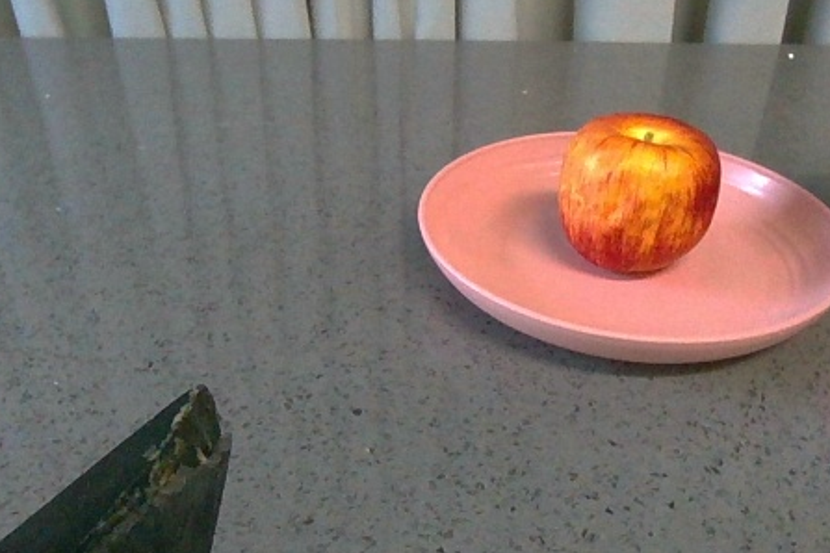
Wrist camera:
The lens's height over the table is 18.4 cm.
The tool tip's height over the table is 11.5 cm.
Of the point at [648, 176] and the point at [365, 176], the point at [365, 176] is lower.
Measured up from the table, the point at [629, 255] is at 2.6 cm.
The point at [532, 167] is 1.7 cm above the table.
